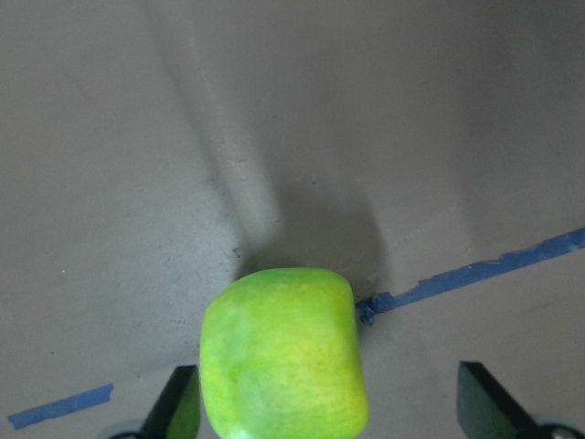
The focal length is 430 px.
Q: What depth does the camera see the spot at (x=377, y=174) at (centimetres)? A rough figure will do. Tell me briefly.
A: The spot at (x=377, y=174) sits 21 cm from the camera.
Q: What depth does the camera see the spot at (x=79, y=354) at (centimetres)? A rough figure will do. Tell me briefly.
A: The spot at (x=79, y=354) sits 24 cm from the camera.
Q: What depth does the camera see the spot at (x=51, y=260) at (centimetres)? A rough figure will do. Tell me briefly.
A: The spot at (x=51, y=260) sits 23 cm from the camera.
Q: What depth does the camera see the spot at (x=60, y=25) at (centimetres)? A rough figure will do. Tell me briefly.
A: The spot at (x=60, y=25) sits 20 cm from the camera.
